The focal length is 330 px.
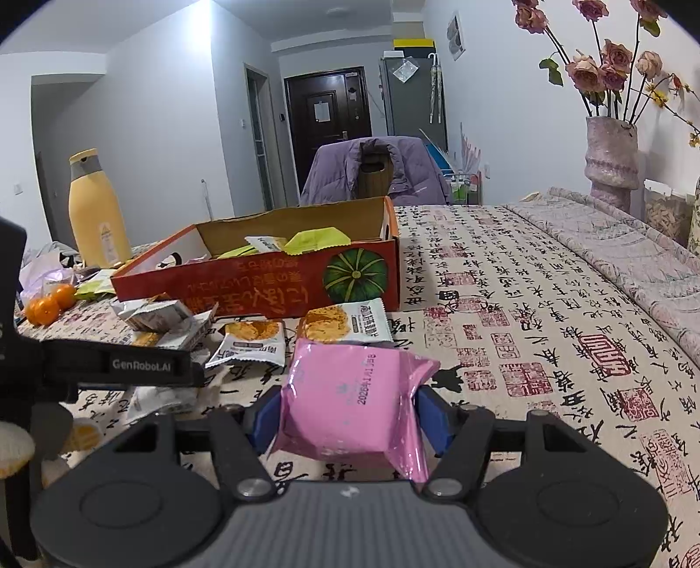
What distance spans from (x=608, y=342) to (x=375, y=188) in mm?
1145

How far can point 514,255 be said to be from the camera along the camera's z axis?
1.307 feet

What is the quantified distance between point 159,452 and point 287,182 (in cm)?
474.5

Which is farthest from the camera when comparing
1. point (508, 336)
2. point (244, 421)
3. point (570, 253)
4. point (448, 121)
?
point (448, 121)

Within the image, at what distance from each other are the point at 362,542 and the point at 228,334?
23.5cm

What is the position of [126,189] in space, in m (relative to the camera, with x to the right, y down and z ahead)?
(-2.320, -1.309, 2.591)

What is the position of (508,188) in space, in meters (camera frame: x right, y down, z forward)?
(0.805, -0.653, 1.439)

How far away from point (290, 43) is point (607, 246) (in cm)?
493.5

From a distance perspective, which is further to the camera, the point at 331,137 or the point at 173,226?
the point at 331,137

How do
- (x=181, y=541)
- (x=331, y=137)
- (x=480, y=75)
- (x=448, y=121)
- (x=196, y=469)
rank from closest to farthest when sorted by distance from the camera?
(x=181, y=541) < (x=196, y=469) < (x=480, y=75) < (x=448, y=121) < (x=331, y=137)

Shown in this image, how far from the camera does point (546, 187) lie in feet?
3.37

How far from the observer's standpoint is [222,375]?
0.814ft

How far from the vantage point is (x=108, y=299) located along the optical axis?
451mm

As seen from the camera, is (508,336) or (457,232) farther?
(457,232)

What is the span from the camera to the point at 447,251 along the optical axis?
43.6cm

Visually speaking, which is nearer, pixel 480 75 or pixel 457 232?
pixel 457 232

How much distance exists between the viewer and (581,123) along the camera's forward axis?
2.233 ft

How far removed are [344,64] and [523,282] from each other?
194.00 inches

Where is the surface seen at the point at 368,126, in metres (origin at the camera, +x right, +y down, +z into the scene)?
(0.257, -2.778, 4.195)

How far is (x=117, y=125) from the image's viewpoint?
224.0 cm

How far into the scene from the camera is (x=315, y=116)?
4.15 meters

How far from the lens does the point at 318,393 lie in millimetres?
133

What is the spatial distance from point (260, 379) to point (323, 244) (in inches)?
4.92
